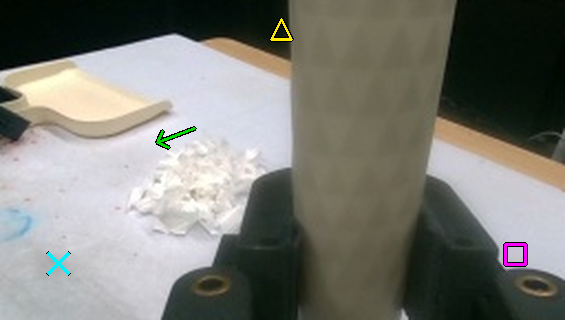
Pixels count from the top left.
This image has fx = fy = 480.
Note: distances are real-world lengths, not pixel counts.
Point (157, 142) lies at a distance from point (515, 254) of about 13.3 inches.
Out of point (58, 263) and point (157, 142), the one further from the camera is point (157, 142).
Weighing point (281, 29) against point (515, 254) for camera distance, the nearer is point (515, 254).
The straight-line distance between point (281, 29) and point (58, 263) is 56.2 inches.
